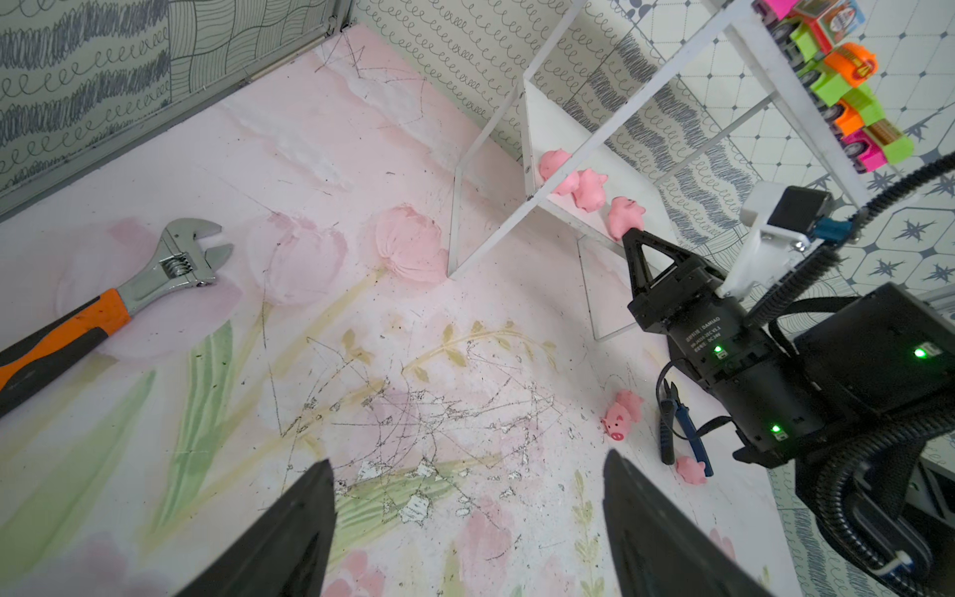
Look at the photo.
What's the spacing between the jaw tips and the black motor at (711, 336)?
10.0 in

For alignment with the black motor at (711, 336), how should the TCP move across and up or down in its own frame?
7.5 in right / 2.4 in down

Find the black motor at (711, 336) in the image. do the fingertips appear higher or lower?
lower

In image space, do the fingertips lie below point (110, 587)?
no

